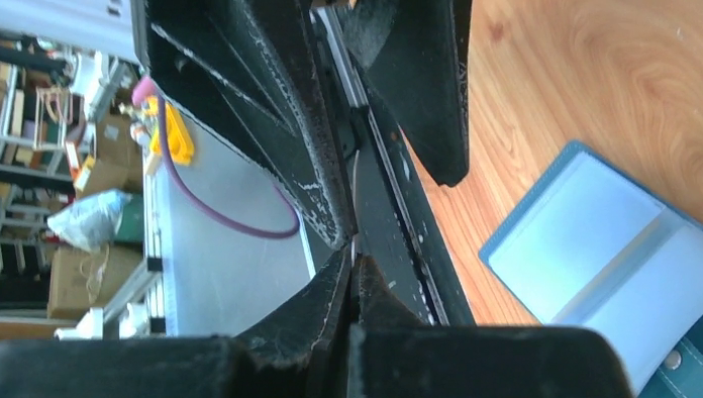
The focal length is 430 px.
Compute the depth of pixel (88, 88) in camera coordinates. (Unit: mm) 1267 millimetres
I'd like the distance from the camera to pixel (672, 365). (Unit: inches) 7.3 inches
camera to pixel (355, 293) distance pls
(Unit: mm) 106 millimetres
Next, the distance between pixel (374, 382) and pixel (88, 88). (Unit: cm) 148.1 centimetres
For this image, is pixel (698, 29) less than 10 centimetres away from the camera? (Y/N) N
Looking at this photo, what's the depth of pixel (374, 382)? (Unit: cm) 3.2 centimetres
